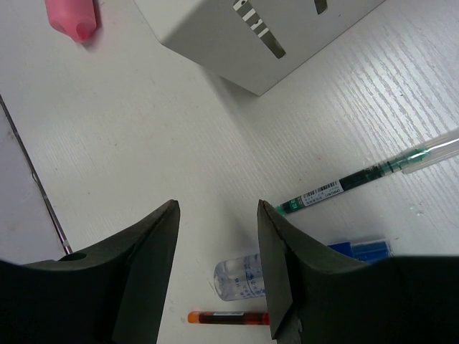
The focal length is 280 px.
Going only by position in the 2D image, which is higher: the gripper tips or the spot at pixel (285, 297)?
The gripper tips are higher in the 2D image.

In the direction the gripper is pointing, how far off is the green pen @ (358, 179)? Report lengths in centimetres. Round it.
The green pen @ (358, 179): 4 centimetres.

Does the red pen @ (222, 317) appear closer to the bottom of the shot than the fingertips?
Yes.

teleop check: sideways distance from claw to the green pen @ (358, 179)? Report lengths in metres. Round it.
Should be 0.10 metres to the right.

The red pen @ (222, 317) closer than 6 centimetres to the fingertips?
No.

